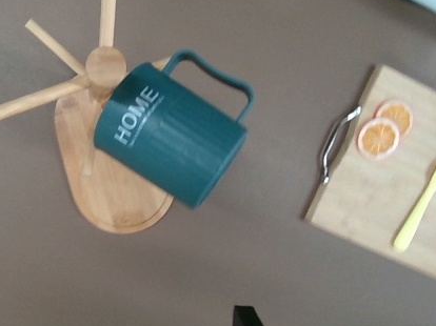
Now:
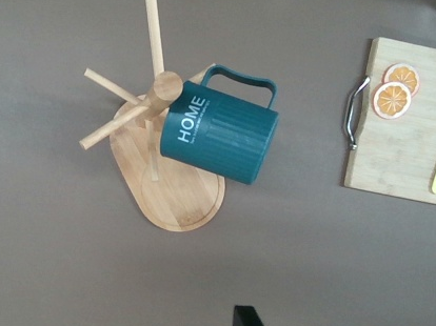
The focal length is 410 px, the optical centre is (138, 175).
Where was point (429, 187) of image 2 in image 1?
[391, 241]
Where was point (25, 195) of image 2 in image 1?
out of view
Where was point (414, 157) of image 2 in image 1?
[385, 205]
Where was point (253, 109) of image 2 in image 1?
[216, 119]
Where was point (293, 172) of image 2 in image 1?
[253, 193]
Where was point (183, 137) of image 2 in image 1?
[121, 136]
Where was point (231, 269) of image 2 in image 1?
[161, 284]
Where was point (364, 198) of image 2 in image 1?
[322, 237]
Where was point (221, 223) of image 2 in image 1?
[162, 232]
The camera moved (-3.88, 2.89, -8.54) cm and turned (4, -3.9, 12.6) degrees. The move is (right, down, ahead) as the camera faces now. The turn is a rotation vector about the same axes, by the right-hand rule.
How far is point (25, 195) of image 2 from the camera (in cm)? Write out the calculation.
In image 1: out of view, so can't triangulate
Depth: about 61.4 cm
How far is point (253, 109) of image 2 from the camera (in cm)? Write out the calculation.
In image 1: (216, 119)
Lens distortion: small
With the camera's turn undone = (216, 119) rotated by (-4, 3.9, -12.6) degrees = (233, 128)
Disparity in x = 233 - 253 = -20 px
Pixels from centre = 233 - 138 = 95 px
Depth = (focal length * move right - pixels from centre * move ahead) / disparity = (410 * (-3.88) - 95 * (-8.54)) / (-20) = (-1590.8 - (-811.3)) / (-20) = -779.5 / (-20) = 39.0 cm
